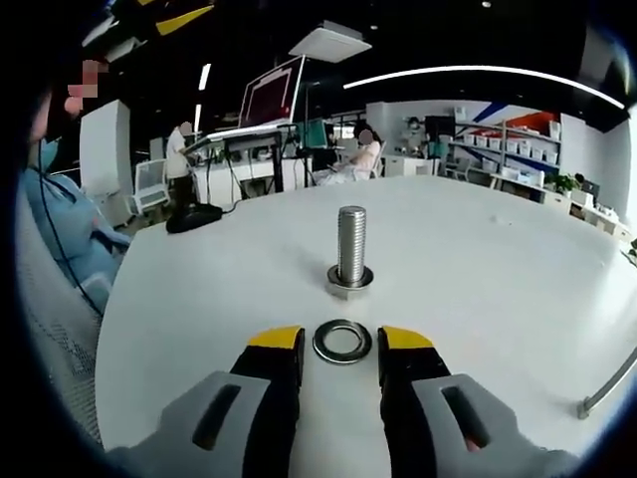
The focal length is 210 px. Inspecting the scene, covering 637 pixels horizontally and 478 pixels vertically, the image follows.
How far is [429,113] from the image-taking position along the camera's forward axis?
15.576 ft

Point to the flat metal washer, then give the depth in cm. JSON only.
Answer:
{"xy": [341, 342], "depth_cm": 11.1}

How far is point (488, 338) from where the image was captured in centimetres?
9.8

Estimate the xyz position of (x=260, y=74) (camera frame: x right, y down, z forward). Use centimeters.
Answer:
(-163.0, -360.9, 341.8)

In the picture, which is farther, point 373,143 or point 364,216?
point 373,143

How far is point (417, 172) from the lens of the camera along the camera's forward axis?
352.7 centimetres

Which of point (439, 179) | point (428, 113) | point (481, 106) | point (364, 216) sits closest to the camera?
point (364, 216)

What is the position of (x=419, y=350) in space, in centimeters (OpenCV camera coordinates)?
(3.8, 5.0, 7.8)

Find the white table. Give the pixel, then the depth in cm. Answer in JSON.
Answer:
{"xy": [498, 269], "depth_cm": 16.9}

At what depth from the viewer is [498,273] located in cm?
16.3

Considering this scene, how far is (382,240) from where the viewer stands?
23.7 cm

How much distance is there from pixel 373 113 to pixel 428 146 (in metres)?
3.327

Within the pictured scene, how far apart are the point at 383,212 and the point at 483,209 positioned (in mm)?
257

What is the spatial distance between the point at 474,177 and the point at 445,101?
2307mm

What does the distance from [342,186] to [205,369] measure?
515 mm

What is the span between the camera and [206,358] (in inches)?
3.55

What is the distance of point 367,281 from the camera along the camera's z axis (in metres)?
0.144

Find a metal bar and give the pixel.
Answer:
(607, 383)

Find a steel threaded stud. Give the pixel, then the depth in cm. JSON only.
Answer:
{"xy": [350, 249], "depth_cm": 13.7}

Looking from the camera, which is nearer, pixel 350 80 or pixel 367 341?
pixel 367 341

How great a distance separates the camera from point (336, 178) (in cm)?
220.4
